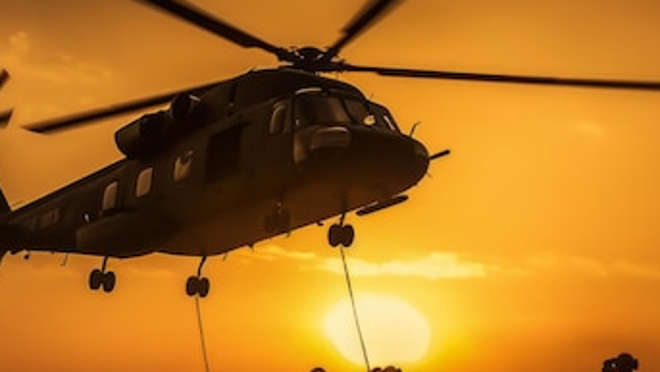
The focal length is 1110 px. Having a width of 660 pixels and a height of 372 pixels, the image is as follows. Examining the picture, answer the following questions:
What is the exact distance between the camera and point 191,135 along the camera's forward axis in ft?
65.7

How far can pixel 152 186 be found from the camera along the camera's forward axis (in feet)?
66.8

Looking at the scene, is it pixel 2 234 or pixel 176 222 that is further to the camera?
pixel 2 234

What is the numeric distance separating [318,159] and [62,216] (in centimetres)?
868

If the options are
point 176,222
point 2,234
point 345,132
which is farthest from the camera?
point 2,234

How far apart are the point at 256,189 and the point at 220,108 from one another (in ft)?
7.36

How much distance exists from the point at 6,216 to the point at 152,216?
332 inches

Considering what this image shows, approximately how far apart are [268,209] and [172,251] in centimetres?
366

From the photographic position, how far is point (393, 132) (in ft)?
58.3

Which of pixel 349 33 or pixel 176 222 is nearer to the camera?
pixel 349 33

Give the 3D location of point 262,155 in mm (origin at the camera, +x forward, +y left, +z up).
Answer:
(18069, 1101, 502)

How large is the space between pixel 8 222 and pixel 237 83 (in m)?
9.75

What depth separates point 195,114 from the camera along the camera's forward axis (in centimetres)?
2000

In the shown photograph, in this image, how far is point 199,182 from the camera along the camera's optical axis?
63.3ft

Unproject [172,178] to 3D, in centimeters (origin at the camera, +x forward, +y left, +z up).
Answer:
(1993, 285, 14)

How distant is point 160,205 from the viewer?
20.1m

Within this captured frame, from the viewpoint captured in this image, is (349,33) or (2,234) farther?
(2,234)

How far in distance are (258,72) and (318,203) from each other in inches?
108

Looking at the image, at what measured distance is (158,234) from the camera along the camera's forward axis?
20387mm

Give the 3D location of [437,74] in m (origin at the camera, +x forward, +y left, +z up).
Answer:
(17.77, -1.71, 1.77)

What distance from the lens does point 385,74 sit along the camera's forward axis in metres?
18.5

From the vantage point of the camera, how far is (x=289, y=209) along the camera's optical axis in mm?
18335

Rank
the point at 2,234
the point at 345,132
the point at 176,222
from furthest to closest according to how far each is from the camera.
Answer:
the point at 2,234
the point at 176,222
the point at 345,132
